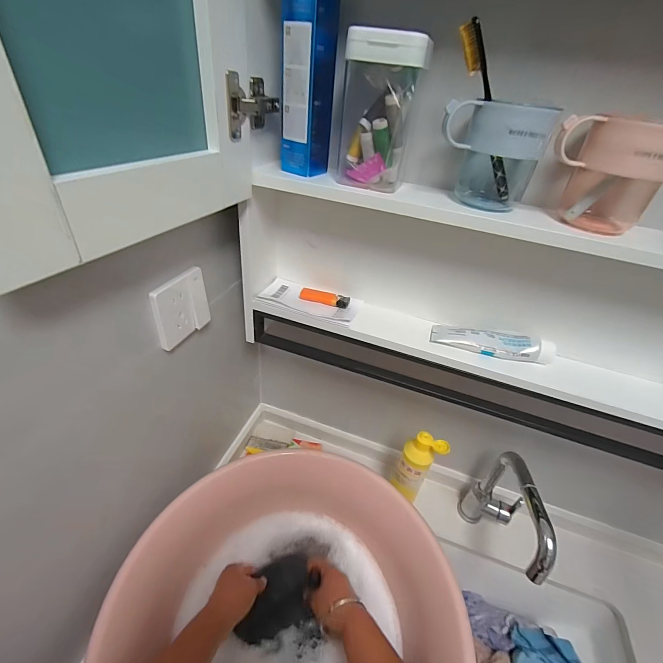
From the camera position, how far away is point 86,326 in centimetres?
33.7

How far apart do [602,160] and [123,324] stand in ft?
1.767

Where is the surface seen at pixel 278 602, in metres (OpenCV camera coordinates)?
(-0.080, 0.410, 0.517)

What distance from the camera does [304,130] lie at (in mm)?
403

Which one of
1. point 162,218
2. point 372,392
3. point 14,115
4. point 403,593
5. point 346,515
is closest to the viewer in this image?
point 14,115

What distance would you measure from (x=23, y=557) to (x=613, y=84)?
853mm

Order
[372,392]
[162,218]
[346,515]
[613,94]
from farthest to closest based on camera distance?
[372,392], [346,515], [613,94], [162,218]

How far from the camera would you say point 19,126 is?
0.662 feet

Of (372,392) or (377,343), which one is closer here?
(377,343)

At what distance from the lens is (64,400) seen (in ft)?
1.110

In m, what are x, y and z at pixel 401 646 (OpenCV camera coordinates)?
(0.100, 0.448, 0.485)

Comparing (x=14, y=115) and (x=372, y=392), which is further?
(x=372, y=392)

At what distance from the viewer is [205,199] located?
1.358 ft

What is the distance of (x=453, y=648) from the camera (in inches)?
15.96

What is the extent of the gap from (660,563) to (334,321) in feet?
2.522

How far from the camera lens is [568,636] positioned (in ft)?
2.025

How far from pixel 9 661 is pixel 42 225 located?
0.467 meters

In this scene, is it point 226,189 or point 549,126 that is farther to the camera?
point 226,189

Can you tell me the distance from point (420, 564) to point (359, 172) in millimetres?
540

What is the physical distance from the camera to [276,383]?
1.013 m

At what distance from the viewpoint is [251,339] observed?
0.589 m

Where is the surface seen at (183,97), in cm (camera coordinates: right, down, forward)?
(-14.5, -23.0, 33.4)

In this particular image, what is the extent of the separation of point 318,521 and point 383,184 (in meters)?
0.543
